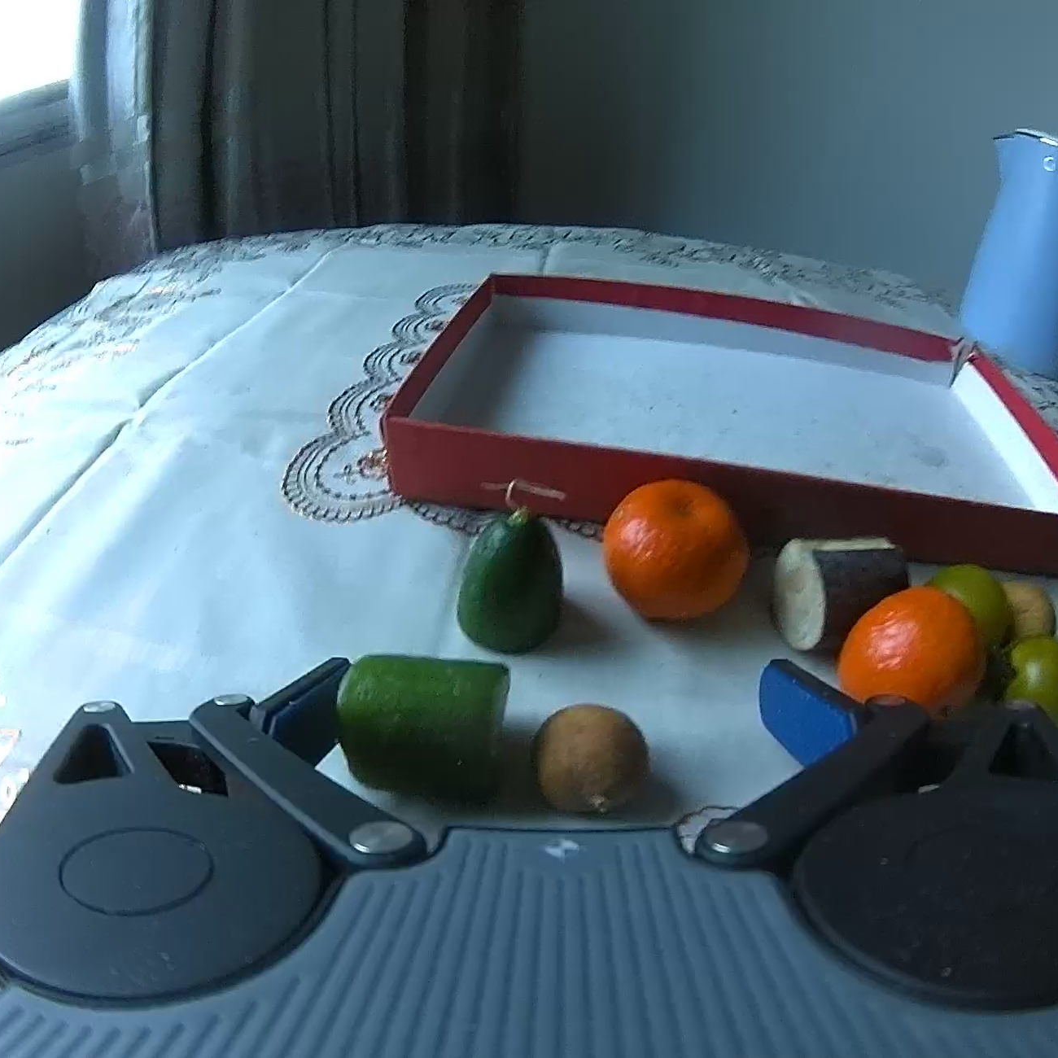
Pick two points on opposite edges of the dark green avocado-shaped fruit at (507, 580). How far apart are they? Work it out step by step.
Real size ~ 2.9 cm
Endpoints: (461, 573), (562, 589)
Size in pixels = sqrt((562 - 461)**2 + (589 - 573)**2) = 102 px
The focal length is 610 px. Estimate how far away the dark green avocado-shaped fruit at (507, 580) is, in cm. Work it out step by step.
Depth = focal length * real size / size in pixels = 610 * 2.9 / 102 = 17.3 cm
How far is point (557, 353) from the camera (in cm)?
33.2
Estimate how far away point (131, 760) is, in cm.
6.8
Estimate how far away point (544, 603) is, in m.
0.17
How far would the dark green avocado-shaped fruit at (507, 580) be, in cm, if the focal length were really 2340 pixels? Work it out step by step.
Depth = focal length * real size / size in pixels = 2340 * 2.9 / 102 = 66.5 cm
